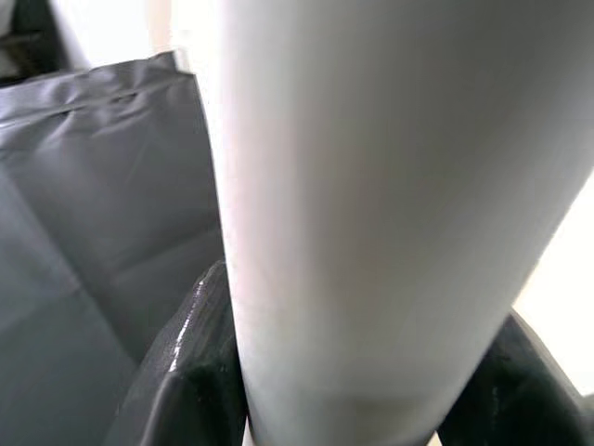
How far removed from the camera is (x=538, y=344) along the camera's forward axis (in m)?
0.061

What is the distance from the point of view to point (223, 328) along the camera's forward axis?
0.061 m

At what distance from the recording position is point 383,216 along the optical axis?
48mm

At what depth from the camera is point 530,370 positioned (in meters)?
0.057

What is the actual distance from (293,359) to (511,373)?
34mm

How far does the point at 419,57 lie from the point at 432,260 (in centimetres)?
2.7

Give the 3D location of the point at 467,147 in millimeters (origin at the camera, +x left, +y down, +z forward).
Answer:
(-20, -8, 44)

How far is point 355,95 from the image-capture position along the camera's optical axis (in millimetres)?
42

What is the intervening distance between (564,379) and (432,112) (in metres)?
0.047

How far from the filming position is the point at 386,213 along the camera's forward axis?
4.8cm

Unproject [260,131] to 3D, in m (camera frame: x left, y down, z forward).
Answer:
(0.005, -0.011, 0.047)

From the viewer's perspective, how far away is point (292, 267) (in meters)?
0.053

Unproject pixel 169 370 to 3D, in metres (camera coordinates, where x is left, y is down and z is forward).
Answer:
(0.019, 0.022, 0.055)

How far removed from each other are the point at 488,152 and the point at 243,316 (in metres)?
0.040

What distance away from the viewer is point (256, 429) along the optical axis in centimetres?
6.7

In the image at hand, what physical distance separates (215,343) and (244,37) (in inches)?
1.72

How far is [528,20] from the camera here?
3.8 cm
